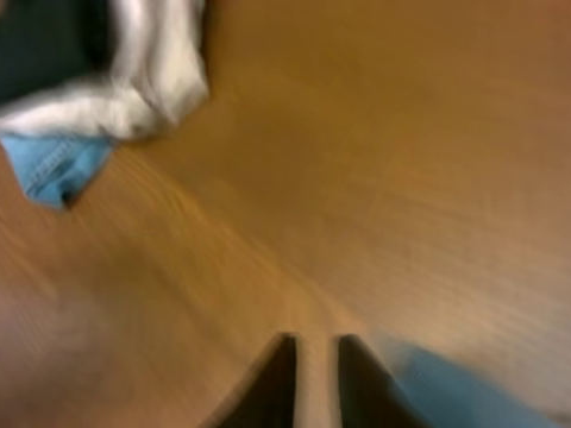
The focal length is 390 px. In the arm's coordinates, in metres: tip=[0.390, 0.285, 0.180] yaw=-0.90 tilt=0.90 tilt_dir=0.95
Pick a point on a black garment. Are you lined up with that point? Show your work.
Black garment: pixel (45, 42)
Spot straight below the gripper: (407, 374)
Error right in the picture: about -0.316 m
Error up in the picture: about 0.303 m
Picture right, in the arm's axes = (cos(yaw), sin(yaw)) = (cos(-0.90), sin(-0.90)) = (0.622, -0.783)
Picture up, in the arm's axes = (-sin(yaw), cos(yaw)) = (0.783, 0.622)
Move = error right * picture right + error up * picture up = -0.316 * (0.622, -0.783) + 0.303 * (0.783, 0.622) = (0.041, 0.436) m
Goal = tip + move = (0.390, 0.285) + (0.041, 0.436) = (0.431, 0.721) m
Length of the move = sqrt(0.041^2 + 0.436^2) = 0.438 m
Lined up (within 0.02 m)? 0.438 >= 0.02, so no
